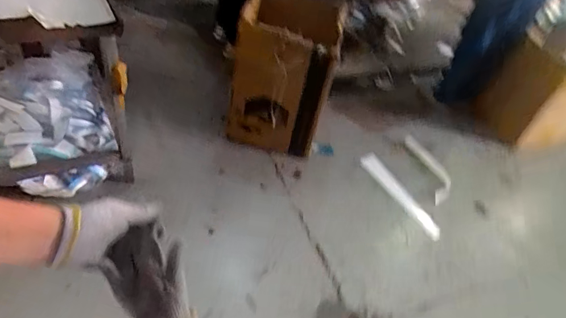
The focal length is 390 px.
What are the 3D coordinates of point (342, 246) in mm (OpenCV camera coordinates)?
(259, 377, 1711)

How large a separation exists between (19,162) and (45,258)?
4.397 ft

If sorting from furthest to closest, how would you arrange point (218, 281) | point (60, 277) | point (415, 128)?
point (415, 128), point (218, 281), point (60, 277)

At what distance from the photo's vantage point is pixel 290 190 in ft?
5.882

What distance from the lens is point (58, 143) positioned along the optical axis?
5.168ft

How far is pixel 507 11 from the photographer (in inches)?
73.16

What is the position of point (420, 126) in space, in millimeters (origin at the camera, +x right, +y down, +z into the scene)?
(699, -165, 2010)

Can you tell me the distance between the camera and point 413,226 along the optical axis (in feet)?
5.701

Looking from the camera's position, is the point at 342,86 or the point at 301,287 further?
the point at 342,86

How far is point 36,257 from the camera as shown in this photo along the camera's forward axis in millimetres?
415

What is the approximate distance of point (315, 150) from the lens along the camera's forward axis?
1.991 meters

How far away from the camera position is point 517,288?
58.88 inches

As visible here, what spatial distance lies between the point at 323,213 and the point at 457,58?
44.87 inches

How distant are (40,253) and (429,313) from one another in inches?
58.25

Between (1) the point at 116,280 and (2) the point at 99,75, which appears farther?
(2) the point at 99,75

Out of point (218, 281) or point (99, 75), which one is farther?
point (99, 75)

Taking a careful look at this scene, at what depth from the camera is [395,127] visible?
2064mm

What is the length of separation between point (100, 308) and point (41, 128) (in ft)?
2.619

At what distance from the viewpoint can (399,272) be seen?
164.7cm

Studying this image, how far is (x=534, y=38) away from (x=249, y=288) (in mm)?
1879

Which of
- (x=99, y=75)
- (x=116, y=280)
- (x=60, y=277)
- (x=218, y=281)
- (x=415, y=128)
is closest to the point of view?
(x=116, y=280)

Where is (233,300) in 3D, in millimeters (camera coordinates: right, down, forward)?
(-176, 504, 1405)

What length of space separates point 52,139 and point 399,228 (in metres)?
1.493
